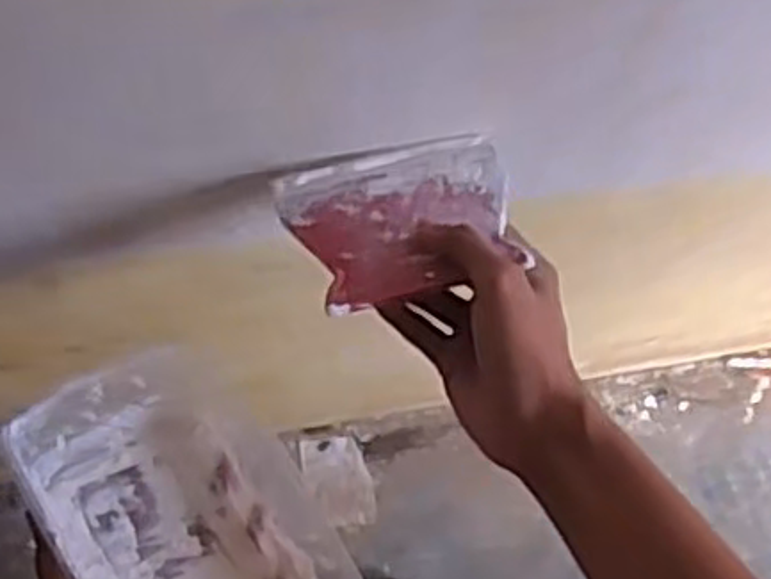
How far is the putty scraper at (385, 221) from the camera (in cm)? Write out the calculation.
Edge pixels: (283, 225), (498, 158)
Actual size ≈ 11.8 cm
Size in the image = √((498 - 283)² + (225 - 158)²) = 225 px
Focal length ≈ 1110 px
Distance = focal length · actual size / size in the image = 1110 · 11.8 / 225 = 58.2 cm
